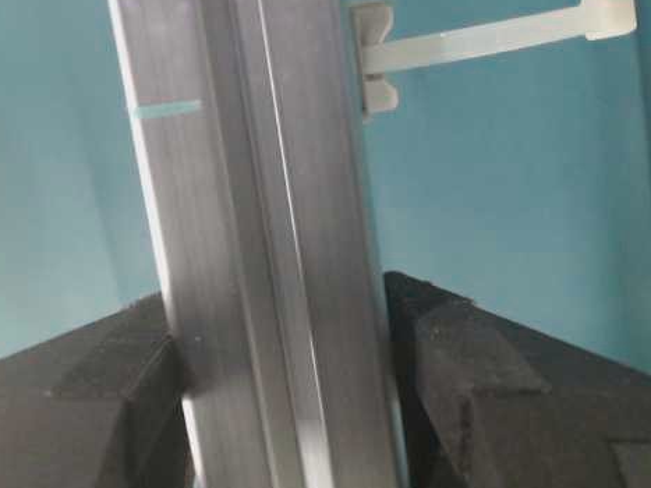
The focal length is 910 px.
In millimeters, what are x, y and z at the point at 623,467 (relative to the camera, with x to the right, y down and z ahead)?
(26, 19, 79)

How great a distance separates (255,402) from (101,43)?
46.2 centimetres

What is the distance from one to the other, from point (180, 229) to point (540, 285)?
46.8cm

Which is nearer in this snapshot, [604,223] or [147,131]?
[147,131]

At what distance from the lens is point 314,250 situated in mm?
117

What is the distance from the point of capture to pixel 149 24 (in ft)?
0.362

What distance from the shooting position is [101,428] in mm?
88

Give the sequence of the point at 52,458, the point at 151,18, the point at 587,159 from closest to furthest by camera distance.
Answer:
the point at 52,458 < the point at 151,18 < the point at 587,159

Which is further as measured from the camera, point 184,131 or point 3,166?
point 3,166

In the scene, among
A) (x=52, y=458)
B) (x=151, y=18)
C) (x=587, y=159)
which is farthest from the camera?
(x=587, y=159)

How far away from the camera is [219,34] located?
0.111 metres

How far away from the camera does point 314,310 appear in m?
0.119

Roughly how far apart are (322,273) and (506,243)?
45.0 centimetres

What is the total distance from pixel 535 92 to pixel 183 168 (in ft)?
1.475

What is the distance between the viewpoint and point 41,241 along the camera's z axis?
1.880ft

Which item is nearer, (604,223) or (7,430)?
(7,430)

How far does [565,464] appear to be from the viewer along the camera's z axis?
7.9 cm

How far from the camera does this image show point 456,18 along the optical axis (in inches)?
20.78

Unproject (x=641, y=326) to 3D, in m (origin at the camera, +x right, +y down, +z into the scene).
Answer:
(0.193, 0.051, 0.560)

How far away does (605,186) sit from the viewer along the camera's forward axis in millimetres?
543

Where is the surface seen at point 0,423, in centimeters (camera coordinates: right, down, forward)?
(-3.1, 1.7, 8.4)

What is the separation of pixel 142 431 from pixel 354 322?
31 mm

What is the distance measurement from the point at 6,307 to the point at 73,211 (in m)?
0.081
